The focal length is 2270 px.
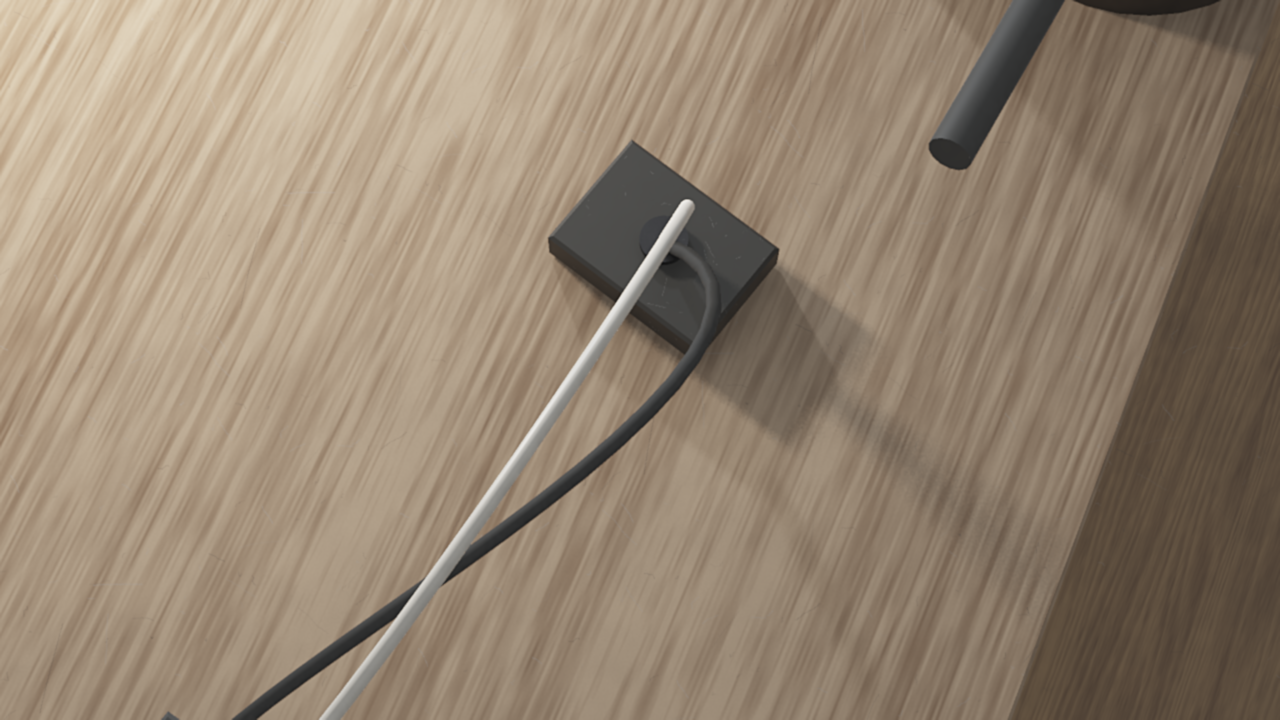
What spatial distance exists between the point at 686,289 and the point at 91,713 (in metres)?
0.361

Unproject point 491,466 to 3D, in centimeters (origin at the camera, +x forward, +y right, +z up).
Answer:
(114.9, -7.5, -5.4)

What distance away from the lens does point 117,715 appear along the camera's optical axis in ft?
3.651

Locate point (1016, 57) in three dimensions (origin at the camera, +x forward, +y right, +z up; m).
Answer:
(1.070, 0.177, 0.143)

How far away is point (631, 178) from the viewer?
1.166 m

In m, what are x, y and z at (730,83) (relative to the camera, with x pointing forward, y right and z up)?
(1.210, 0.048, 0.147)

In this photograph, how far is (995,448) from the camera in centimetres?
115.3

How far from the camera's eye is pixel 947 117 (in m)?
1.056

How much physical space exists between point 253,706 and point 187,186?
322 mm

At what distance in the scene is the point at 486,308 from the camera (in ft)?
3.850

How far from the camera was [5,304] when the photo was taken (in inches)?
46.17

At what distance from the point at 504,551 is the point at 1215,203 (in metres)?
1.224

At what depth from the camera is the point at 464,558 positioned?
37.79 inches

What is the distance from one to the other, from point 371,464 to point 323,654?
18.9 cm

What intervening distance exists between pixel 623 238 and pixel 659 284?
31 mm

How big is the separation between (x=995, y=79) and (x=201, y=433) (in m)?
0.434

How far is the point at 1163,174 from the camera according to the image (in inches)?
47.10

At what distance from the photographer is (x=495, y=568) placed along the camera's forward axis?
1.134 metres

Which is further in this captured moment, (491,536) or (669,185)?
(669,185)

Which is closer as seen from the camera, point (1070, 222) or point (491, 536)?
point (491, 536)
